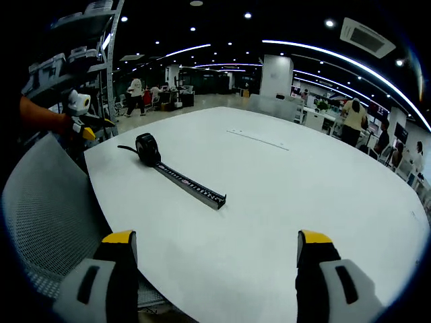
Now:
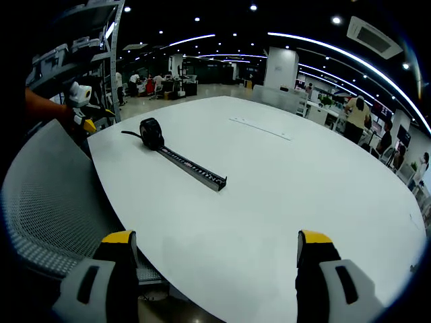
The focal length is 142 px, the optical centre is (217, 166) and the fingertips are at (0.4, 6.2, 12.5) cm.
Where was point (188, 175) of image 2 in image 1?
[186, 194]
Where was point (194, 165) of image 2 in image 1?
[192, 183]
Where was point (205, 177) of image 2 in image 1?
[204, 195]
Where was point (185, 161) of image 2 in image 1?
[183, 179]
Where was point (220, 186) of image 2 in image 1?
[220, 204]
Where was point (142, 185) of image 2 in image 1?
[139, 203]
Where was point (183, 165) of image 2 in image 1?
[181, 183]
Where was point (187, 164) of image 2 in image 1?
[185, 182]
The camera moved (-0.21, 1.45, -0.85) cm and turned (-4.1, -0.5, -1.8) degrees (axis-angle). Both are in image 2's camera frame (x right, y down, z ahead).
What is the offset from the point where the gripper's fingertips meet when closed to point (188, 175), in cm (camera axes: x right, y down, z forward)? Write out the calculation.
In image 1: (186, 194)
Lens distortion: small
Without the rotation = (186, 194) rotated by (4.1, 0.5, 1.8) degrees = (187, 183)
Disparity in y = 183 - 175 = 8 px, too small to triangulate
Estimated depth ≈ 31.2 cm
Right of the camera ≈ -6.4 cm
Down from the camera ≈ 2.2 cm
Offset = (right, down, depth) - fingertips = (-6.4, 2.2, 31.2) - (0.4, 6.2, 12.5) = (-6.8, -4.0, 18.7) cm
Between the fingers? no
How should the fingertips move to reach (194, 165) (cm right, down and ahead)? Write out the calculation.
In image 1: (192, 183)
Lens distortion: small
Without the rotation = (192, 183) rotated by (4.1, 0.5, 1.8) degrees = (193, 172)
Disparity in y = 172 - 165 = 7 px, too small to triangulate
Estimated depth ≈ 32.7 cm
Right of the camera = (x - centre x) × depth / focal length = (194 - 217) × 32.7 / 142 = -5.3 cm
Down from the camera = (y - centre y) × depth / focal length = (165 - 166) × 32.7 / 142 = -0.2 cm
Offset = (right, down, depth) - fingertips = (-5.3, -0.2, 32.7) - (0.4, 6.2, 12.5) = (-5.7, -6.4, 20.2) cm
Between the fingers? no
